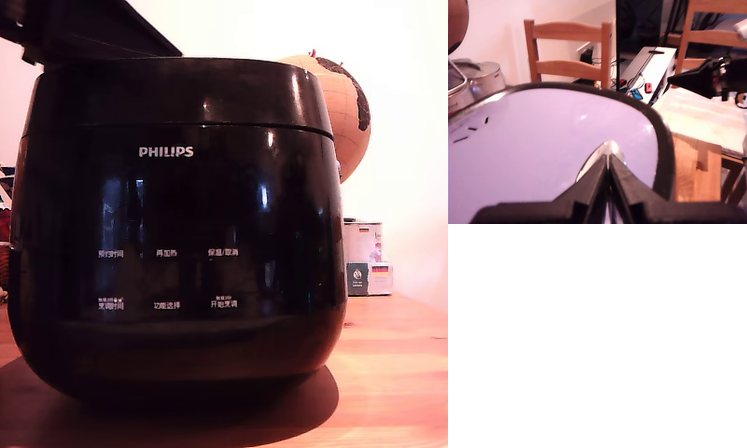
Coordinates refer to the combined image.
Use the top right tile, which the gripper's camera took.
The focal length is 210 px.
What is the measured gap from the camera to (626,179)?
0.10 metres

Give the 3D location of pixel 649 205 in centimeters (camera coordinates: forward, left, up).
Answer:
(5.6, -1.3, -2.5)

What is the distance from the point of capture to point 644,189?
8.7 cm

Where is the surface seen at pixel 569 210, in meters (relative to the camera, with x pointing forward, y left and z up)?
(0.055, 0.008, -0.026)

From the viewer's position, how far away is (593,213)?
0.08m

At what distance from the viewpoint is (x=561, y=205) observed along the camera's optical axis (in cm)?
5.7

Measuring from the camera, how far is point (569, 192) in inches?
3.39

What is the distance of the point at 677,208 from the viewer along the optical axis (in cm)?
5.5

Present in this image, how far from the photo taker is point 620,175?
0.327 ft

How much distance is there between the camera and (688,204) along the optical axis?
5.6 cm

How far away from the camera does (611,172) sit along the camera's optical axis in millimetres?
113

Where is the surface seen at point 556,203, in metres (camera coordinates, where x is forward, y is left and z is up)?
(0.058, 0.012, -0.025)
